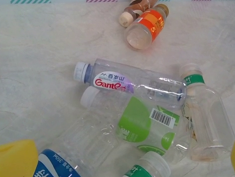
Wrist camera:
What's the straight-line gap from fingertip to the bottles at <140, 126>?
0.159 meters
